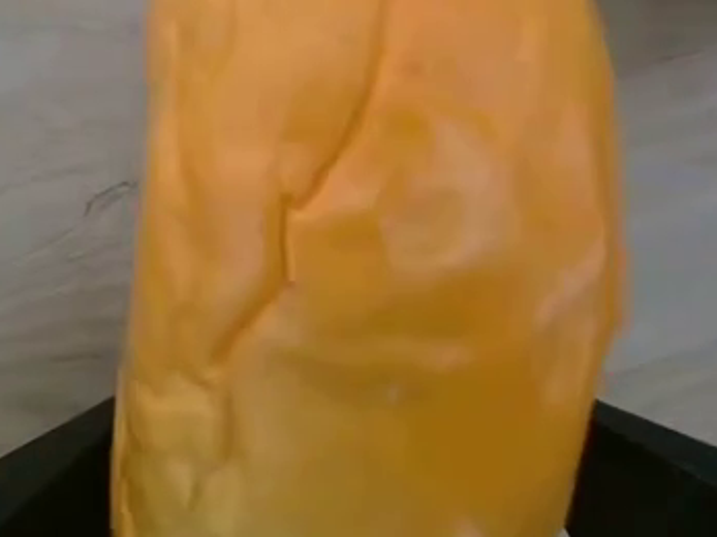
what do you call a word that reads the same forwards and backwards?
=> A palindrome
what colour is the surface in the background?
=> It's a muted grey.
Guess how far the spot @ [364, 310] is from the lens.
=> 7 cm
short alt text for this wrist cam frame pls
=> Close-up of a creased, shiny orange object
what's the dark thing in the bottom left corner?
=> It looks like part of the gripper, probably one of its fingers.
